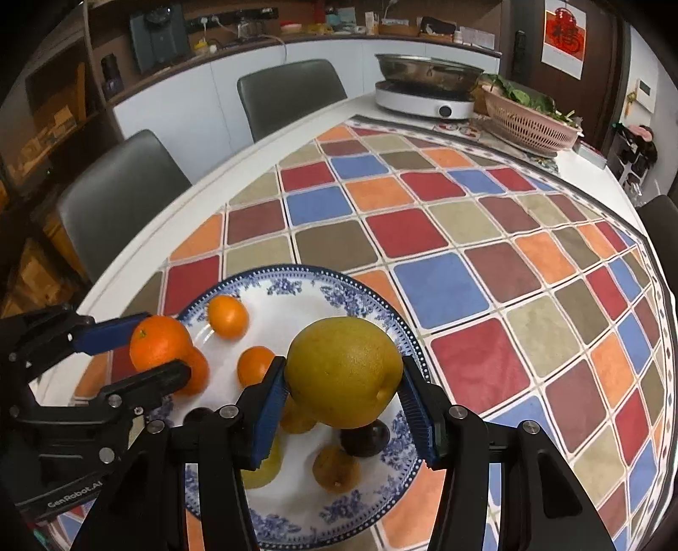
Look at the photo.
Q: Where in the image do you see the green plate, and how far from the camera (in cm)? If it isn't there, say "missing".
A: missing
Q: Point to the plate, then give the depth in cm. If it isn't there, say "missing".
A: (297, 284), 21.3 cm
